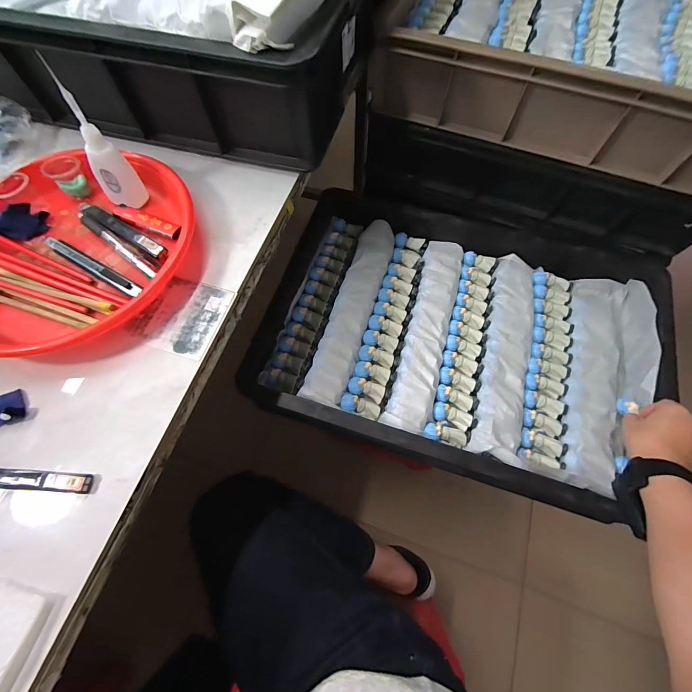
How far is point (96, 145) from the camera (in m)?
0.322
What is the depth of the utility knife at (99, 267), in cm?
34.7
